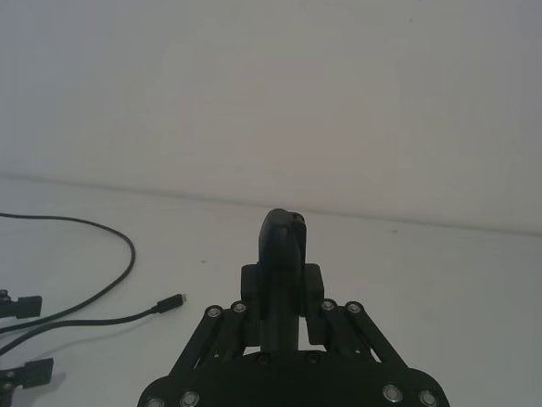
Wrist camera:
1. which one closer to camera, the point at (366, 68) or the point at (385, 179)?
point at (366, 68)
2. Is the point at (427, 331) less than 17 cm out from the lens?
no
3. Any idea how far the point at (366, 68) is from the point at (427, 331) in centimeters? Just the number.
29.8
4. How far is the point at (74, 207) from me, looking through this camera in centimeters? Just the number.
53.9
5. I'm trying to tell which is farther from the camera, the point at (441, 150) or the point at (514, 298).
point at (441, 150)
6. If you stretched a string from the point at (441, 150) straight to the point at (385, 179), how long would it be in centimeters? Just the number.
7.8
